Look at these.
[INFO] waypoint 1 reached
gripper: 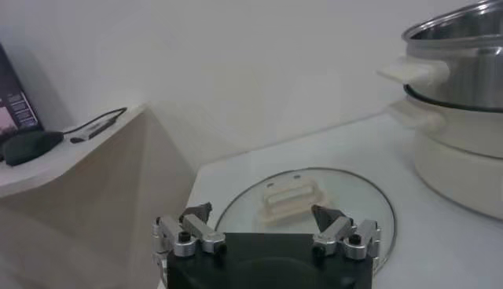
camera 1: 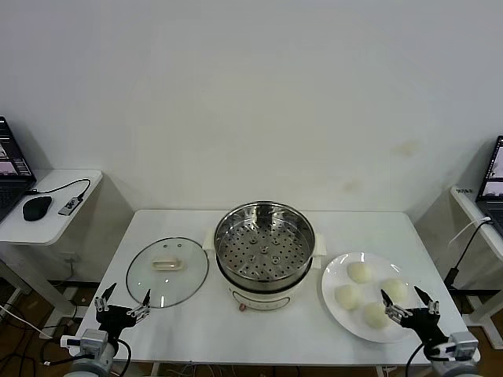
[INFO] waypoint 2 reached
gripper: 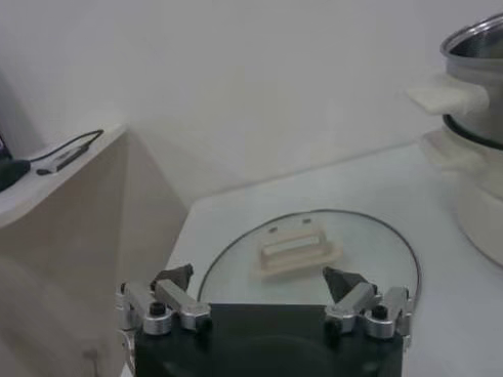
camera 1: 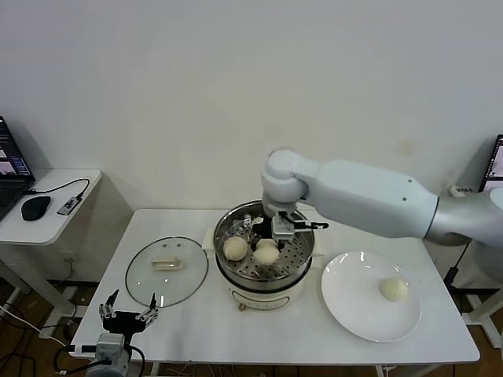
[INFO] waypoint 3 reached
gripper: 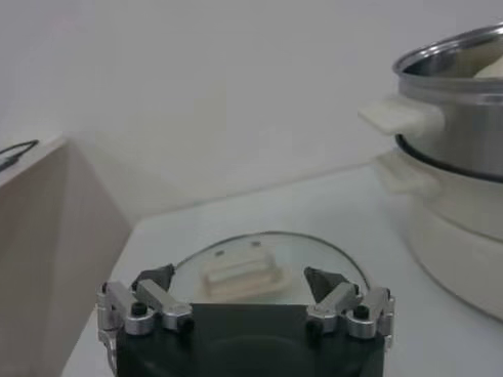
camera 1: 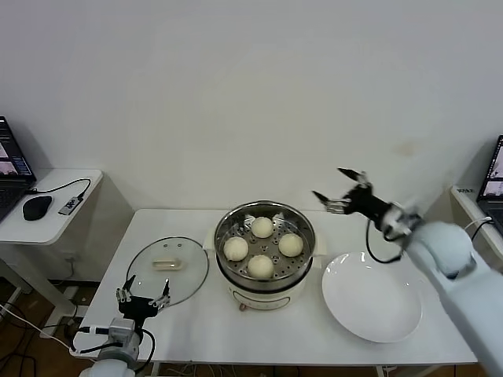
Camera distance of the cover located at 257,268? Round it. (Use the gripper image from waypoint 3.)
38 centimetres
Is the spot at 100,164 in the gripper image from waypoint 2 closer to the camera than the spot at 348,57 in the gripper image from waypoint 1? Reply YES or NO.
NO
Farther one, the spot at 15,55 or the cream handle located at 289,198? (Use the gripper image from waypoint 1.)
The spot at 15,55
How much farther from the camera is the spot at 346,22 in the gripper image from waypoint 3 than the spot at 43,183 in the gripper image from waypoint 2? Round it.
10 centimetres
